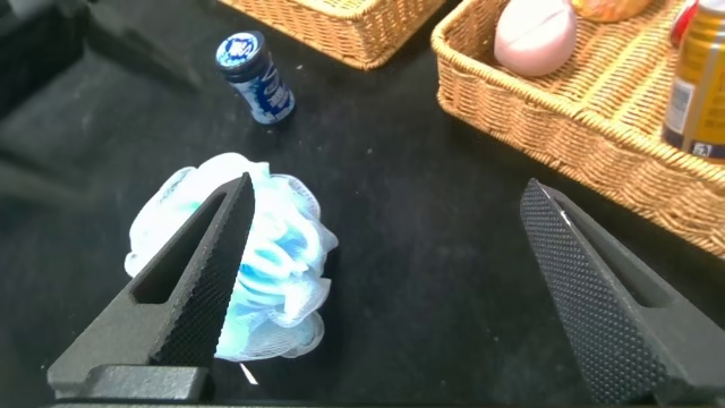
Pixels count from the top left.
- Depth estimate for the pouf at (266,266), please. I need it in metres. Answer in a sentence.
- In camera coordinates, the pouf at (266,266) has a depth of 0.217 m.
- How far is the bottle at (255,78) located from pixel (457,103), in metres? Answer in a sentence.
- The Euclidean distance from the bottle at (255,78) to pixel (457,103) measures 0.185 m.
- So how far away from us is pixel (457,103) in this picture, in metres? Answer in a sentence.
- The camera is separated from pixel (457,103) by 0.322 m.
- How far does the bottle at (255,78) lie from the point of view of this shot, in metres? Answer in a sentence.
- The estimated depth of the bottle at (255,78) from the camera is 0.341 m.
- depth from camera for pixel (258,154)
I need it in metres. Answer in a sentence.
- Along the camera's viewing axis, pixel (258,154) is 0.377 m out.
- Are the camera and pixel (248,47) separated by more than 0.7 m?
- no
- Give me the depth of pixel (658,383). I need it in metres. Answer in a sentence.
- The z-distance from the camera to pixel (658,383) is 0.064 m.
